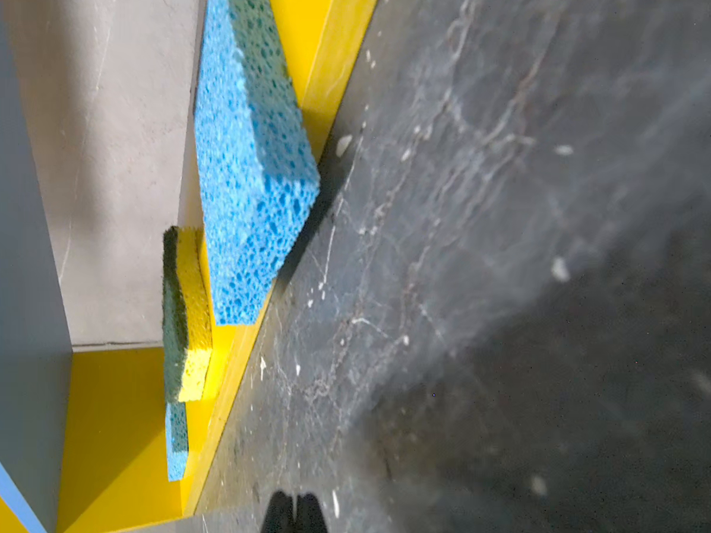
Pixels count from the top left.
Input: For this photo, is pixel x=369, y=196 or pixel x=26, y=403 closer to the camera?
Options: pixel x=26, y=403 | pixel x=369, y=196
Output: pixel x=369, y=196
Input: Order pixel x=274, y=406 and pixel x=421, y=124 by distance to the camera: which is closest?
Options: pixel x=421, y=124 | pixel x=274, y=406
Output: pixel x=421, y=124
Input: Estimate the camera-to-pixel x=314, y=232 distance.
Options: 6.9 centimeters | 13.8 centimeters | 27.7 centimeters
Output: 13.8 centimeters
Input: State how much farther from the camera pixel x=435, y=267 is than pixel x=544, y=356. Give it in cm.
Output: 2.1 centimeters
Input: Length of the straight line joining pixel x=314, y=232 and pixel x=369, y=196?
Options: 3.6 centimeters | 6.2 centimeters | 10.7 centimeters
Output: 3.6 centimeters
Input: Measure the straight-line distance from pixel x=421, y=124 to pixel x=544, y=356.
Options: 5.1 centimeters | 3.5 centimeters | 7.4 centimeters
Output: 5.1 centimeters
